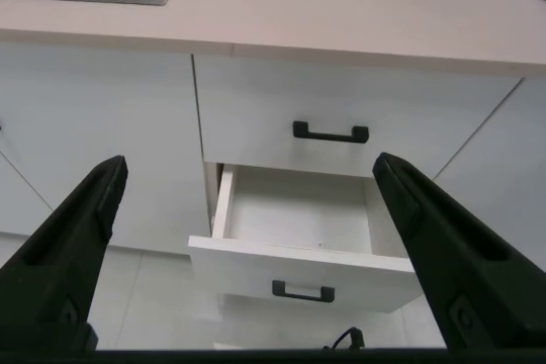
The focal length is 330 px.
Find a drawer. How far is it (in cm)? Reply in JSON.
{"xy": [420, 110], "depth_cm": 38.9}
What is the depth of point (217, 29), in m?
0.334
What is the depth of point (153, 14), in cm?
34.3
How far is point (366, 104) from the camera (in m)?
0.387
